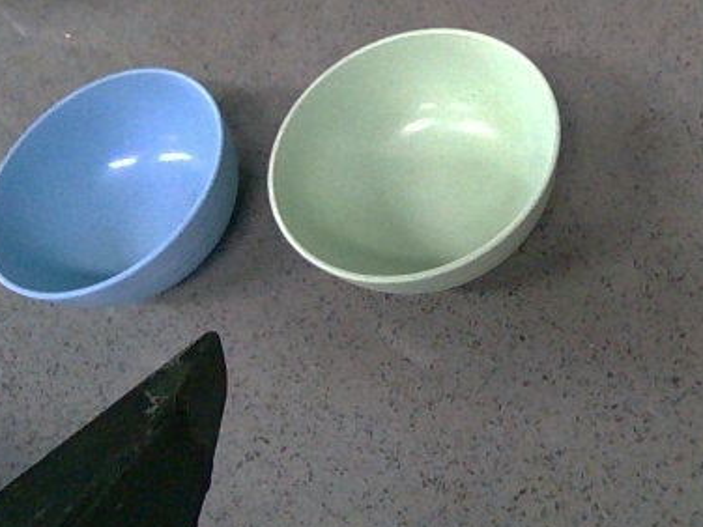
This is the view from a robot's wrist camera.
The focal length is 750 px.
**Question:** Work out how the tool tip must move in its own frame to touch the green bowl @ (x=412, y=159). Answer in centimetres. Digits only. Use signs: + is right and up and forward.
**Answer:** (-3.0, -11.3, 26.8)

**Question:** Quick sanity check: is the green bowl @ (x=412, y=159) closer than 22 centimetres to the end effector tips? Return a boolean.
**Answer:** False

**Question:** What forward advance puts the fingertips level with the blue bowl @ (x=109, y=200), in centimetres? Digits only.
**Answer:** 28.0

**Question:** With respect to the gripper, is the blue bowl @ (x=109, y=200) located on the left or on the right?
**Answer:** left

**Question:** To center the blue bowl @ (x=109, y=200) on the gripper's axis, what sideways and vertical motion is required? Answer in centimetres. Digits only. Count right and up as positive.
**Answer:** (-20.2, -14.6)

